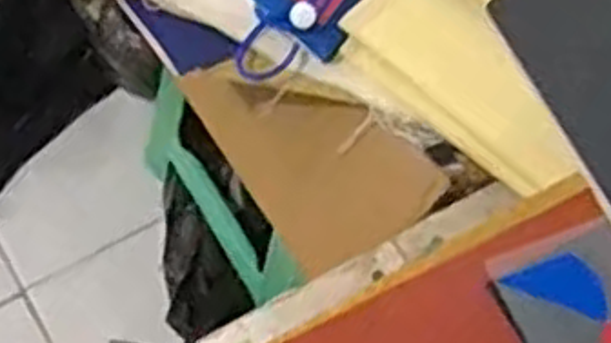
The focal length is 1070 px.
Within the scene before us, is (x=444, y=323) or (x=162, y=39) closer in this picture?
(x=444, y=323)

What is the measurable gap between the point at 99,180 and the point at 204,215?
0.177 m

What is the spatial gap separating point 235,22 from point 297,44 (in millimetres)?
45

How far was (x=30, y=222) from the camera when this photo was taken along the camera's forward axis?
1334 millimetres

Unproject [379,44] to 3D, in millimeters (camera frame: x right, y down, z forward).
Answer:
(50, -87, 729)

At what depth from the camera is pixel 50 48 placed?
1.386 metres

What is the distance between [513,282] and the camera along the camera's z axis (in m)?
0.557

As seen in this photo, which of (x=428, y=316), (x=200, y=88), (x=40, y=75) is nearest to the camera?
(x=428, y=316)

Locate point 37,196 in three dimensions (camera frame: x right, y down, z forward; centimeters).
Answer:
(-34.0, 3.2, 134.6)

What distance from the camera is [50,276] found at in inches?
51.40

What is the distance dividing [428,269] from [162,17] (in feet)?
0.961

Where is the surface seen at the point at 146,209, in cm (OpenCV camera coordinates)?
(-19.8, 4.7, 132.2)

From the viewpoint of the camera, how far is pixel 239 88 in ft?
2.431

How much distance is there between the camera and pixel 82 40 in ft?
4.533

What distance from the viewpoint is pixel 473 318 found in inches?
21.53

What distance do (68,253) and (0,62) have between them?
0.275 meters

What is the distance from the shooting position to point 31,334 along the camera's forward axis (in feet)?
4.179

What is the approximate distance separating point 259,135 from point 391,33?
118 millimetres

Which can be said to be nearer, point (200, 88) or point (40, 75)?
point (200, 88)

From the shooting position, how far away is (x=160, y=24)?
741mm

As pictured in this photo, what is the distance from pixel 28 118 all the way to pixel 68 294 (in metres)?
0.243

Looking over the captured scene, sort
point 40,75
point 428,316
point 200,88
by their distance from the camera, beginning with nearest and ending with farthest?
1. point 428,316
2. point 200,88
3. point 40,75
